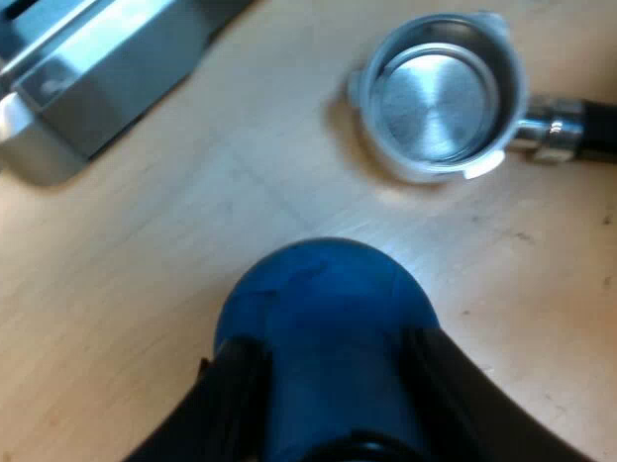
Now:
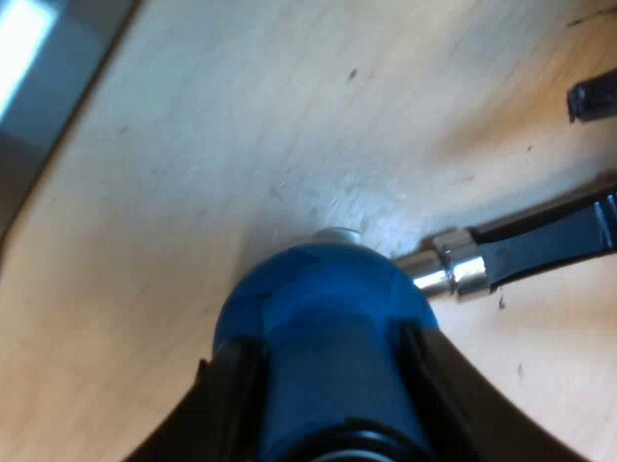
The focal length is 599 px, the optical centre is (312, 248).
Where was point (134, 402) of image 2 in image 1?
[284, 204]
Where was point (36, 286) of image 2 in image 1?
[238, 85]
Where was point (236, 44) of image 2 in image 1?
out of view
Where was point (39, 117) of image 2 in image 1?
out of view
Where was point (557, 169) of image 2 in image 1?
out of view
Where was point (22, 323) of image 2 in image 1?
[217, 111]
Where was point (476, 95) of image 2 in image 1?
out of view
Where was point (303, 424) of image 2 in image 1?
on the gripper
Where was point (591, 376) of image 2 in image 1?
out of view
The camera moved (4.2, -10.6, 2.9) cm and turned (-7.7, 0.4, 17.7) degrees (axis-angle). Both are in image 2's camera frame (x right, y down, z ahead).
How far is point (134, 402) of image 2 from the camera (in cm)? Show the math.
In image 1: (284, 204)
Lens distortion: small
Corrected for the turn = (284, 204) rotated by (7.7, -0.4, -17.7) degrees = (255, 135)
Parallax in y = 135 - 402 = -267 px
Pixels from centre = 135 - 248 = -113 px
Depth = (focal length · move down - pixels from centre · move ahead) / parallax = (599 · (-10.6) - (-113) · 2.9) / (-267) = (-6349.4 - (-327.7)) / (-267) = -6021.7 / (-267) = 22.6 cm
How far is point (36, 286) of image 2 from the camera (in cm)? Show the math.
In image 1: (238, 85)
Lens distortion: small
Corrected for the turn = (238, 85) rotated by (7.7, -0.4, -17.7) degrees = (170, 29)
Parallax in y = 29 - 286 = -257 px
Pixels from centre = 29 - 248 = -219 px
Depth = (focal length · move down - pixels from centre · move ahead) / parallax = (599 · (-10.6) - (-219) · 2.9) / (-257) = (-6349.4 - (-635.1)) / (-257) = -5714.3 / (-257) = 22.2 cm
